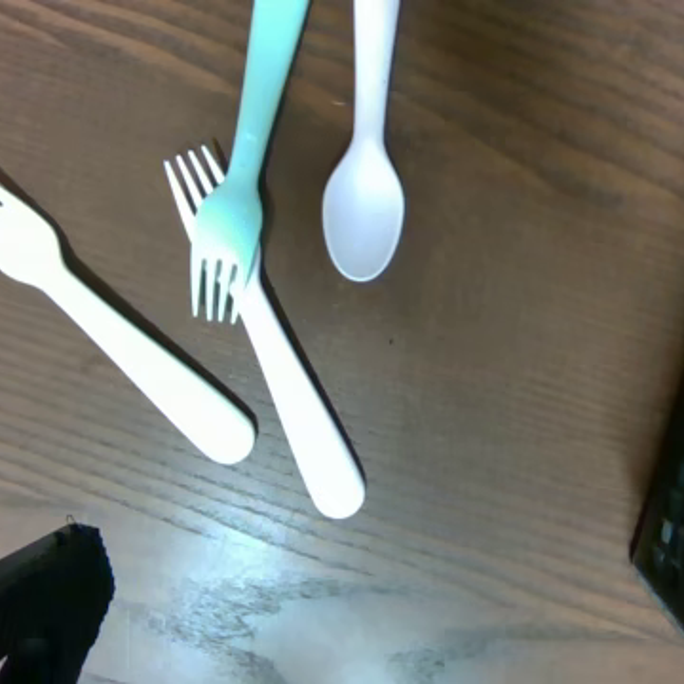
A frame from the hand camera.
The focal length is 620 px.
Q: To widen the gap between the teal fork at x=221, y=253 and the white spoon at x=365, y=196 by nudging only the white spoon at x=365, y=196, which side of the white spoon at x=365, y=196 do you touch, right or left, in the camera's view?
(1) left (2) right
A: 1
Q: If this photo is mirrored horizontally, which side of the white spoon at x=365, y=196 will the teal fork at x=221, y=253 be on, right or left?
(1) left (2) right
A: 2
